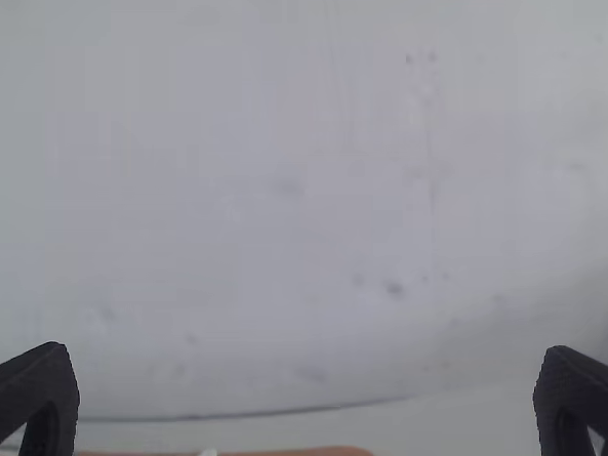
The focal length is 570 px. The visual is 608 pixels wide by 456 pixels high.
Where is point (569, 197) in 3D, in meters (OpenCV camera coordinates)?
(0.330, -0.040, 0.634)

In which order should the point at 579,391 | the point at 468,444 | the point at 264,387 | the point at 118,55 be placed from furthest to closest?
1. the point at 264,387
2. the point at 118,55
3. the point at 468,444
4. the point at 579,391

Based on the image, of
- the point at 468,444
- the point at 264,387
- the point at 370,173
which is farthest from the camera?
the point at 264,387

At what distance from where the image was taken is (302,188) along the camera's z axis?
600mm

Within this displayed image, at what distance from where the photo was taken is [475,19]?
54.2cm

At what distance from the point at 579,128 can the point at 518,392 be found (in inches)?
12.84

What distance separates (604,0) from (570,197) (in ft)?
0.86

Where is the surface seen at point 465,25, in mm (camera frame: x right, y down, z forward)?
(171, -217, 544)

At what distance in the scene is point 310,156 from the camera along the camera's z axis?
58.9 cm

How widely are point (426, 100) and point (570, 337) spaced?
15.74 inches

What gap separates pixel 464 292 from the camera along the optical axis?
663 millimetres

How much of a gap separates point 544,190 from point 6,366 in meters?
0.65

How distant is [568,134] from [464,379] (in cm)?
34.7

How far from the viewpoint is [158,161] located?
0.57m

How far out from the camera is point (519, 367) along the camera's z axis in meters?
0.71

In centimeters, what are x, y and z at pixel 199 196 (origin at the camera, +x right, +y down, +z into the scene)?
(-11.1, -3.4, 59.3)

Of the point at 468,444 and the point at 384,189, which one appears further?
the point at 384,189

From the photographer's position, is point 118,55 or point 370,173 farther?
point 370,173

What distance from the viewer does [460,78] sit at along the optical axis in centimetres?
56.7

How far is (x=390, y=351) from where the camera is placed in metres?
0.68

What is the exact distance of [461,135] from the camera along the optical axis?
1.946ft

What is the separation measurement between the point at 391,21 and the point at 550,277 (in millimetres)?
382

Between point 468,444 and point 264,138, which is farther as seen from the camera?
point 264,138
